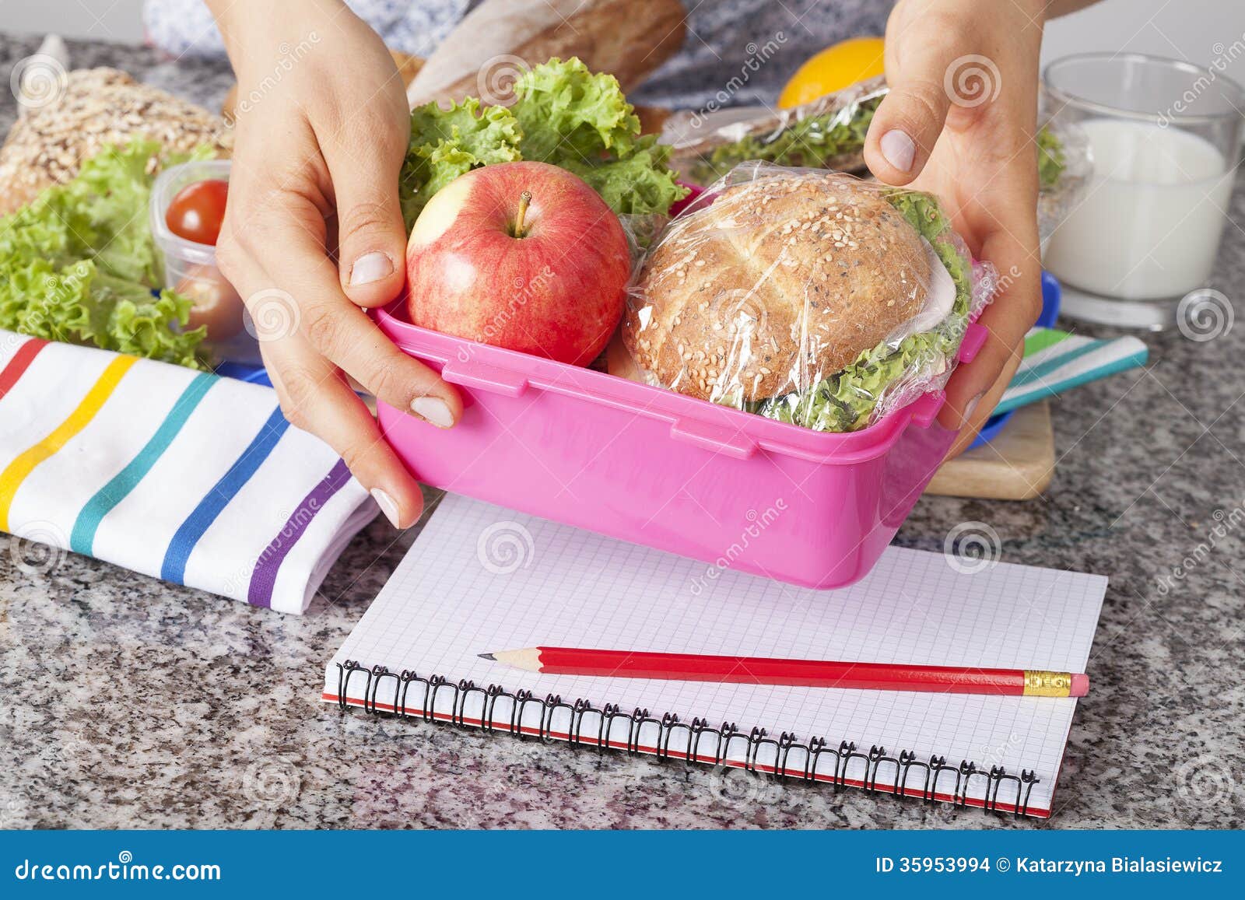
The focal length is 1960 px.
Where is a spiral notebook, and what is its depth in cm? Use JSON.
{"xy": [727, 614], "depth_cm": 63.1}
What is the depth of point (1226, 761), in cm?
59.2
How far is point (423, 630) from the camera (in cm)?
61.7
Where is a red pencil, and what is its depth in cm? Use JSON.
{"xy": [790, 672], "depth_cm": 60.2}
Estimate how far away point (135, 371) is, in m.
0.705
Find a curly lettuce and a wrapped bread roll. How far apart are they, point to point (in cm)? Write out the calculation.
Curly lettuce: at (545, 134), depth: about 66.8 cm
Wrapped bread roll: at (803, 298), depth: about 57.3 cm
Offset in the image plane: about 10.1 cm
Depth offset = 66.8 - 57.3 = 9.5 cm
Total distance = sqrt(offset in the image plane^2 + depth offset^2) = sqrt(10.1^2 + 9.5^2) = 13.9 cm
